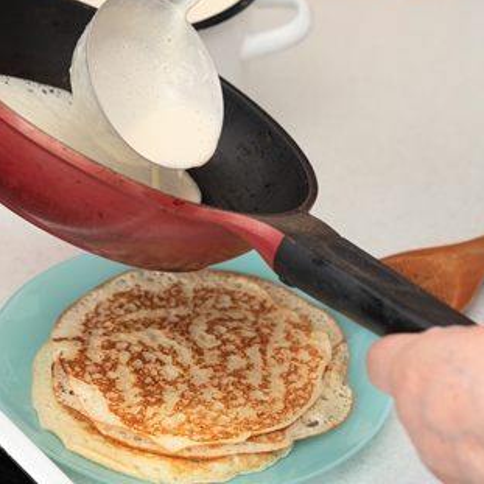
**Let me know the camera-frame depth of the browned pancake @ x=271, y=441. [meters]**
1.023 m

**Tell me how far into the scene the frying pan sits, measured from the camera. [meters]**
0.936 m

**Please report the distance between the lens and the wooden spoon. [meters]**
1.186 m

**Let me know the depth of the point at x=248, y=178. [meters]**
1.070 m

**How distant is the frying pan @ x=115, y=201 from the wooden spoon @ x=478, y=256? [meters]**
0.344 m

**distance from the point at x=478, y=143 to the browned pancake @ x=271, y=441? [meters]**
0.452 m

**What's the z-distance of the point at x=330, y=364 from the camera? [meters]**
1.091 m

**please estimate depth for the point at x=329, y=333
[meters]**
1.119 m

